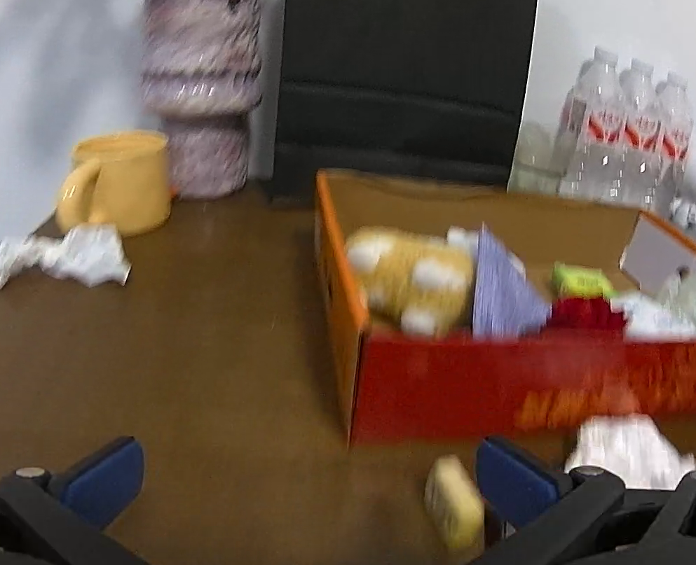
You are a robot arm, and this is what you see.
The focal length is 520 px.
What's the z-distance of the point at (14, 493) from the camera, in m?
0.07 m
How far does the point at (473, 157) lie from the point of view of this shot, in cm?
54 cm
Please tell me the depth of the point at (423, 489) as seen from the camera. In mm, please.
235 mm
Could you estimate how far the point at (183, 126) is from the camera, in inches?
20 in
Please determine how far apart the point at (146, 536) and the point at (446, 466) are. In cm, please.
14 cm
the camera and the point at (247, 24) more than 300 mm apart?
yes
